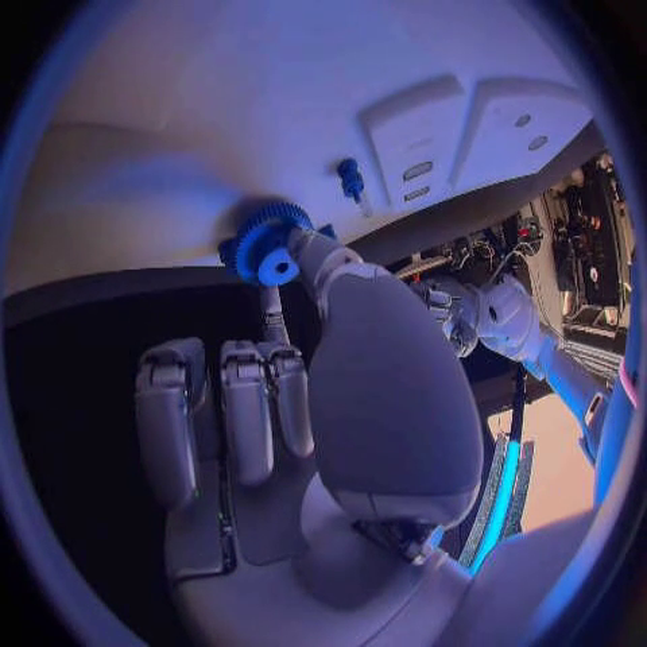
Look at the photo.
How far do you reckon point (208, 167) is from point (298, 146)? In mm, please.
About 44 millimetres.
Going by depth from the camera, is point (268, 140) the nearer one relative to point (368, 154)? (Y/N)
Y.
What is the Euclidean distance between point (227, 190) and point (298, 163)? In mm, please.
About 41 millimetres.
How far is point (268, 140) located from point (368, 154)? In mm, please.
About 60 millimetres.
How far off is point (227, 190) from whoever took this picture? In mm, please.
About 83 millimetres.
